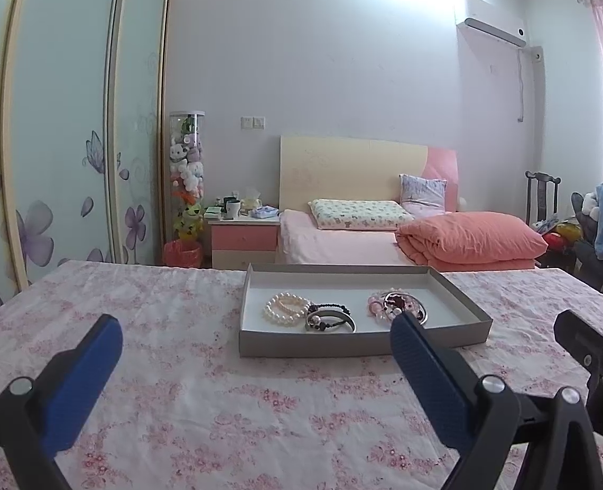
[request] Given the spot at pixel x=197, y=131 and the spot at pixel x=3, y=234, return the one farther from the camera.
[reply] spot at pixel x=197, y=131
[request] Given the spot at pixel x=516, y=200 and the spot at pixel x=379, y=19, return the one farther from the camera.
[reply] spot at pixel x=516, y=200
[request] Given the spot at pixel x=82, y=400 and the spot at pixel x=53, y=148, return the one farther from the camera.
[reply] spot at pixel x=53, y=148
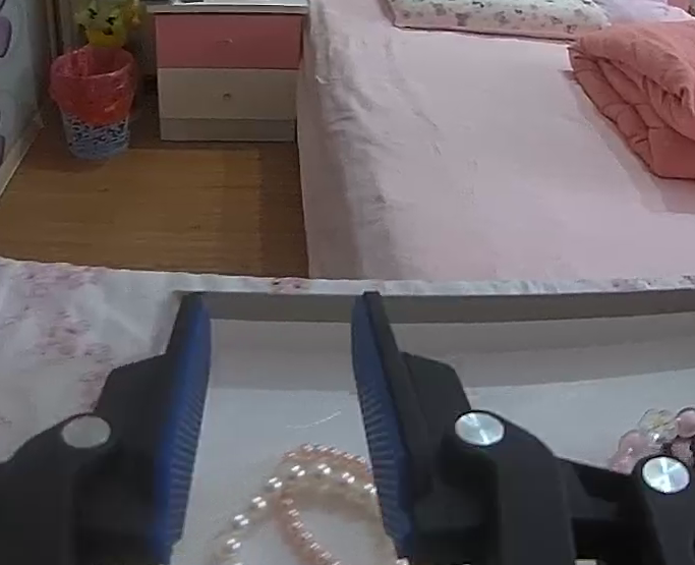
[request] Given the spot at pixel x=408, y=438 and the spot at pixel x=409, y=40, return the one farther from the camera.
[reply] spot at pixel x=409, y=40
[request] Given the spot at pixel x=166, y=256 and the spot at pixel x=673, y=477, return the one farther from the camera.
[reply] spot at pixel x=166, y=256
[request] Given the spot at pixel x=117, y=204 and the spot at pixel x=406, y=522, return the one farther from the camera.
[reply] spot at pixel x=117, y=204
